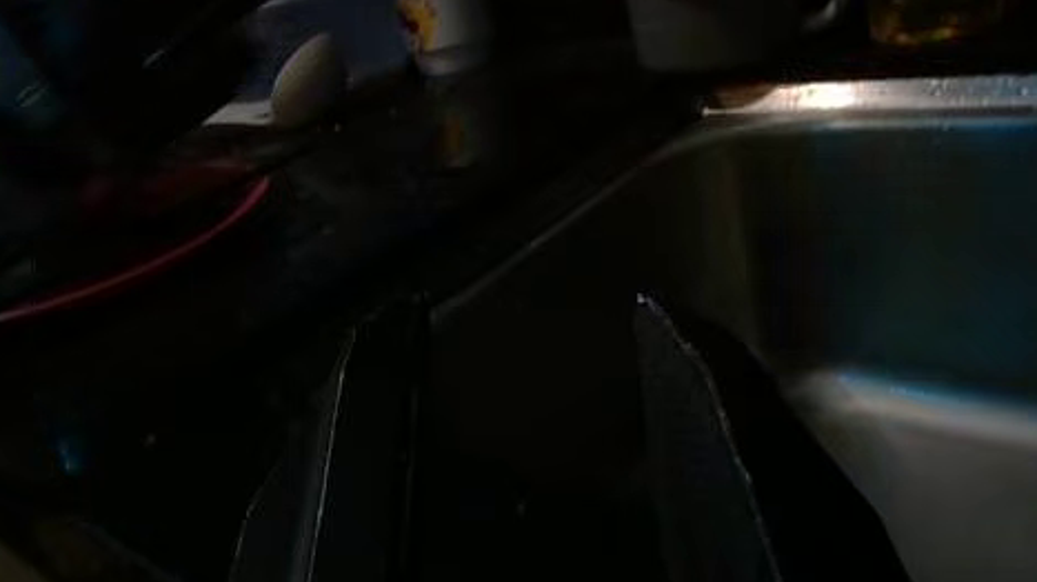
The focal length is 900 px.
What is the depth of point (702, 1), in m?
0.53
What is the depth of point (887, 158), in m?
0.47
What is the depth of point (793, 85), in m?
0.50
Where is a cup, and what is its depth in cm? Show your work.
Position in the image: (454, 12)
Edges: (407, 31), (492, 14)
Size in pixels = sqrt((492 - 407)^2 + (31 - 14)^2) = 87 px
Physical size: about 7.4 cm
Distance = focal length * physical size / size in pixels = 900 * 7.4 / 87 = 76.6 cm
